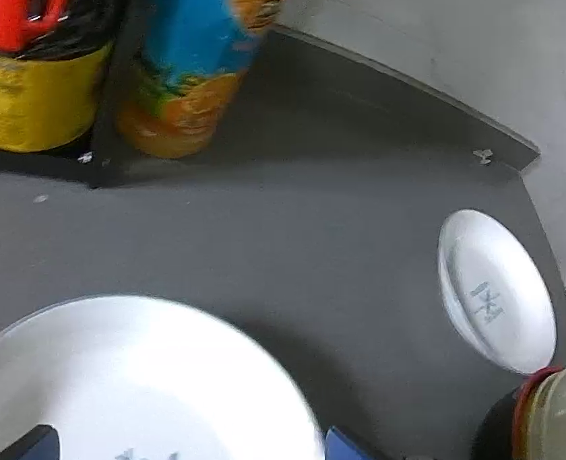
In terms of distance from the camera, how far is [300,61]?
519mm

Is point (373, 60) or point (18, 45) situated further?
point (373, 60)

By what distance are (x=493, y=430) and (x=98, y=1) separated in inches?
15.14

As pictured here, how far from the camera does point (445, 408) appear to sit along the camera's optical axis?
0.384m

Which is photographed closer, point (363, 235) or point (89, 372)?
point (89, 372)

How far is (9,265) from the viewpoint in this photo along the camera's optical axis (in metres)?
0.277

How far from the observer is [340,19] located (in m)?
0.498

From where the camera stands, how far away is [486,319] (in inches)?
18.22

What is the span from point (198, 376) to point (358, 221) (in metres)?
0.229

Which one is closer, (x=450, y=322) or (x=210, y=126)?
(x=210, y=126)

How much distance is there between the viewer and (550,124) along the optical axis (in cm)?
65.3

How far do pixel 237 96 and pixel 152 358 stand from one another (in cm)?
28.7

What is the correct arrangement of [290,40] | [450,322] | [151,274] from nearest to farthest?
[151,274] → [450,322] → [290,40]

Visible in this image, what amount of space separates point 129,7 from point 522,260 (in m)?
0.466

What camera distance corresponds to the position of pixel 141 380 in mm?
264

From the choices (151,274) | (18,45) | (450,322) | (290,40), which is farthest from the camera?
(290,40)

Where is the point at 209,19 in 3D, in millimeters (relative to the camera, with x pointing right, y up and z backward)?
(-39, 128, -281)

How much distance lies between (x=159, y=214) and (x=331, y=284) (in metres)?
0.143

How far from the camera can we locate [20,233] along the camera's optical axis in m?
0.292

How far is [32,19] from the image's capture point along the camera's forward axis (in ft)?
0.768

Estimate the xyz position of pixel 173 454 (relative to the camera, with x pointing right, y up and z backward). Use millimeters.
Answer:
(-59, -124, -253)

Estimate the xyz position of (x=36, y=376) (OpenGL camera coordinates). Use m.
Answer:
(-0.130, -0.076, -0.233)

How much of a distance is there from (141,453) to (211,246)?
0.159 meters
